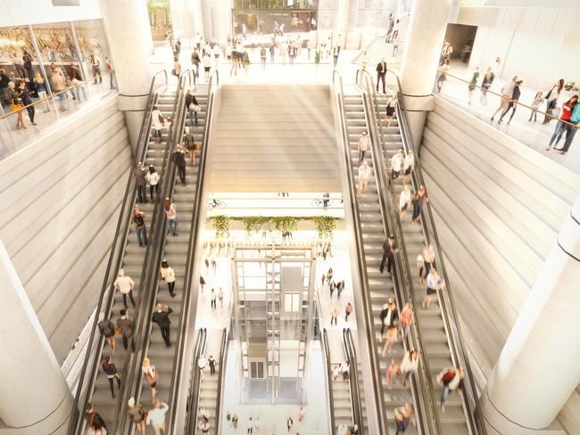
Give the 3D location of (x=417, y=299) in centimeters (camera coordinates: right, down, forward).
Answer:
(287, 184, 859)

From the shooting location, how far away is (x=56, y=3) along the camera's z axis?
12000 mm

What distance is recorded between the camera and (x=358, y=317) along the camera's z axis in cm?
852

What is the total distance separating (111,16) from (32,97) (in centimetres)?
330

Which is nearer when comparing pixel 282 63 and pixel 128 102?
pixel 128 102

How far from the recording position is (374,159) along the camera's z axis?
10.5 meters

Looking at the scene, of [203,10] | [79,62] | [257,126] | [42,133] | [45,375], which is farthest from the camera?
[203,10]

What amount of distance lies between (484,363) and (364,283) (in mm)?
3132

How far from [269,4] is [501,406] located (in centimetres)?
2279

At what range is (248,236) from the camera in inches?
712

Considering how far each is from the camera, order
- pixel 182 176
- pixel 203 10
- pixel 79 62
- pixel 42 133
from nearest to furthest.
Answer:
pixel 42 133, pixel 182 176, pixel 79 62, pixel 203 10

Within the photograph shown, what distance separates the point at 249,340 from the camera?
17.1m

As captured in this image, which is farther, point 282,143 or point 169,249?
point 282,143

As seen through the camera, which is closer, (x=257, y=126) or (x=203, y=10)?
(x=257, y=126)

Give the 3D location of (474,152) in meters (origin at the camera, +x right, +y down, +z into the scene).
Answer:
(4.56, -1.60, 9.42)

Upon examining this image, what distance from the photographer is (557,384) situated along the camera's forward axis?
19.4 ft

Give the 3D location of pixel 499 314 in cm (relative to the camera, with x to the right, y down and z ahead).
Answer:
(431, 199, 784)

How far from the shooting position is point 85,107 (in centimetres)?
1015

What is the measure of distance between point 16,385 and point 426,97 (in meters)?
12.1

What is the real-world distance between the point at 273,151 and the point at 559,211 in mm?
10895

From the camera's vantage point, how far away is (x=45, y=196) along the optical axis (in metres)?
8.08

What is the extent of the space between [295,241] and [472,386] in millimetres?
11932

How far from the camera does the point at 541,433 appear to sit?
6.47 m
